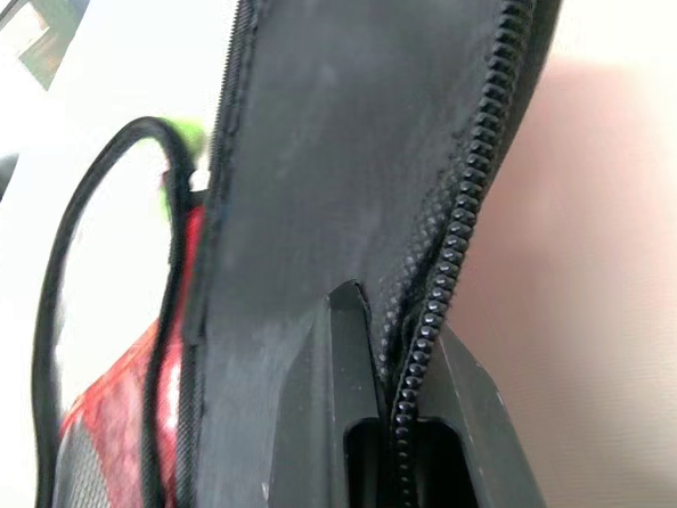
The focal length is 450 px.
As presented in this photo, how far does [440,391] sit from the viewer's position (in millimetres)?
65

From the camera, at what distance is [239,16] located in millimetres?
178

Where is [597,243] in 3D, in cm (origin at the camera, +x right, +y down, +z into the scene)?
(6.3, -0.3, 11.0)

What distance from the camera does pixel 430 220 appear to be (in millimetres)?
69

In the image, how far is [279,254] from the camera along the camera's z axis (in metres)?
0.127

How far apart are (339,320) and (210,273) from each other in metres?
0.095

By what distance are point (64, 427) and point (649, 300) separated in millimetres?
234

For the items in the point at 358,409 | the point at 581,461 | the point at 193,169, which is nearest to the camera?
the point at 358,409

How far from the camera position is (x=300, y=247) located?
119mm

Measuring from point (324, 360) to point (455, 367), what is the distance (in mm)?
20

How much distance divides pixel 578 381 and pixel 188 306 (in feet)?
0.401

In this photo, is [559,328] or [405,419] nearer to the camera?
[405,419]

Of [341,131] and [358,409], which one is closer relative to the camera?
[358,409]

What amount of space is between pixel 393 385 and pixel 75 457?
18.3 centimetres

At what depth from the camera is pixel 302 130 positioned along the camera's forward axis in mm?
129

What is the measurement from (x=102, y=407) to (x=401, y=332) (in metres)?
0.166

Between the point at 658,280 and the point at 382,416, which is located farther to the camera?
the point at 658,280

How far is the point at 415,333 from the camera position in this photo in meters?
0.067

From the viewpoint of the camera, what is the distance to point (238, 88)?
0.173m

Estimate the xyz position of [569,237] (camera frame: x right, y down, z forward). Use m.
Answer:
(0.058, -0.004, 0.114)

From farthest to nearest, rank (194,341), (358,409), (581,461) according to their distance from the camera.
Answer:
(194,341) → (581,461) → (358,409)

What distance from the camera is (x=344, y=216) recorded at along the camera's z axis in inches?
4.19

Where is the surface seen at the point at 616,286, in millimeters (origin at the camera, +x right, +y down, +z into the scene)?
(65, 8, 106)
